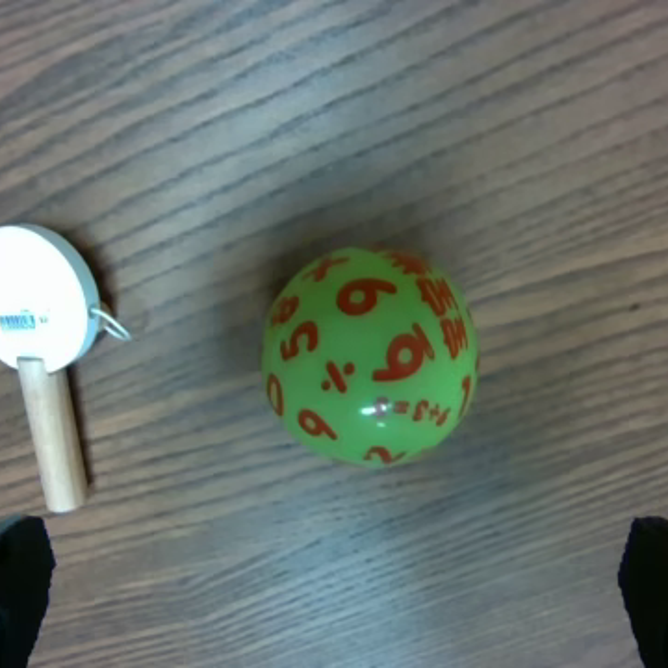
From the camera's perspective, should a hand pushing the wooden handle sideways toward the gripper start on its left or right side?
Left.
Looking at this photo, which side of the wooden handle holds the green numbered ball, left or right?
Right.
